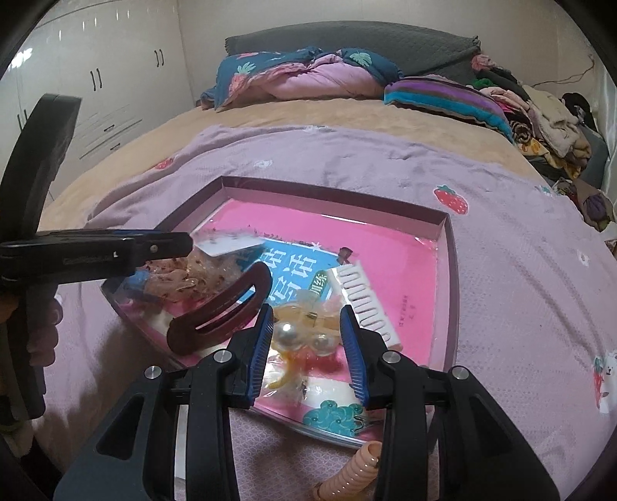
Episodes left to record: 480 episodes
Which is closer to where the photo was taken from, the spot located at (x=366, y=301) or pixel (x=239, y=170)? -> the spot located at (x=366, y=301)
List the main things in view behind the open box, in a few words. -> Cabinets, bedding, striped pillow, pile of clothes
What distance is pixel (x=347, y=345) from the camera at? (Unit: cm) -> 10.0 centimeters
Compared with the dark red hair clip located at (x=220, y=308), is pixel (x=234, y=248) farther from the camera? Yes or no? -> yes
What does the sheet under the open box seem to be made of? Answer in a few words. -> Woven fabric
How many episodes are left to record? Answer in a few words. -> 480 episodes
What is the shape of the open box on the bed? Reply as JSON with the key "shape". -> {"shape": "rectangular"}
